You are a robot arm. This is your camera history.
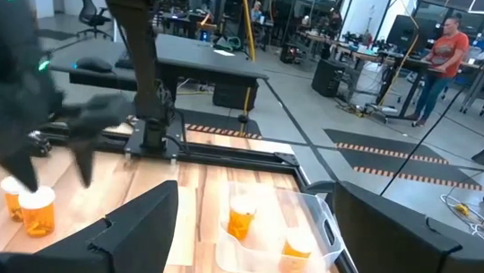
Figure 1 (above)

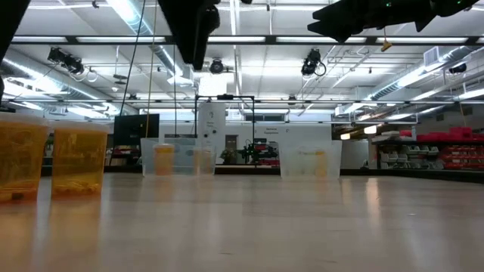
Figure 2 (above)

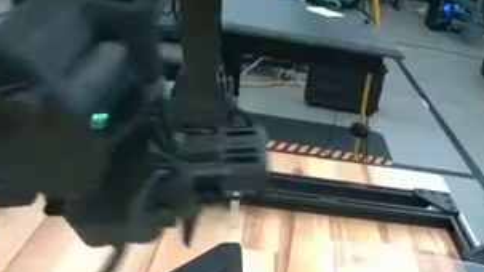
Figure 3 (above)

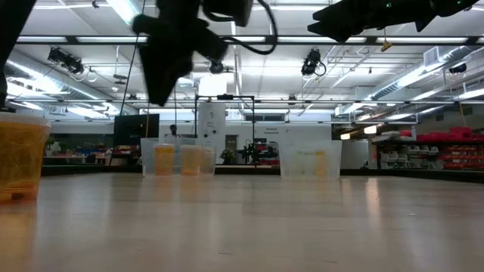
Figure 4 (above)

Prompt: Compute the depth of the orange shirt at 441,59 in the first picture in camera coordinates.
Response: The depth of the orange shirt at 441,59 in the first picture is 374.7 centimetres.

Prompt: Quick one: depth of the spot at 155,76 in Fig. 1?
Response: The distance between the lens and the spot at 155,76 in Fig. 1 is 57.6 centimetres.

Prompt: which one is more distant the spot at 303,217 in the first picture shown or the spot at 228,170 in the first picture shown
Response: In terms of distance to the camera, between the spot at 303,217 in the first picture shown and the spot at 228,170 in the first picture shown the larger belongs to the spot at 228,170 in the first picture shown.

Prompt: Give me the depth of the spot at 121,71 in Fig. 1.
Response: The spot at 121,71 in Fig. 1 is at a depth of 104.6 centimetres.

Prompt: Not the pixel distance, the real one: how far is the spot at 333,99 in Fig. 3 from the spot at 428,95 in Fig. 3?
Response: The real-world distance between the spot at 333,99 in Fig. 3 and the spot at 428,95 in Fig. 3 is approximately 118.1 centimetres.

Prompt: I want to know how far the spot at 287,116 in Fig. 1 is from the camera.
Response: As far as I can tell, the spot at 287,116 in Fig. 1 is 369.6 centimetres from the camera.

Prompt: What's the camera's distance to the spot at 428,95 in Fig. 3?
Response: The spot at 428,95 in Fig. 3 is at a depth of 411.5 centimetres.

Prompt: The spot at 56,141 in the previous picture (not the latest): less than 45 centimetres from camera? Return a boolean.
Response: True

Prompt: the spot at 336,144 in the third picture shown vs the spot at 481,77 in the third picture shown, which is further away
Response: Comparing the spot at 336,144 in the third picture shown with the spot at 481,77 in the third picture shown, the object at greater depth is the spot at 481,77 in the third picture shown.

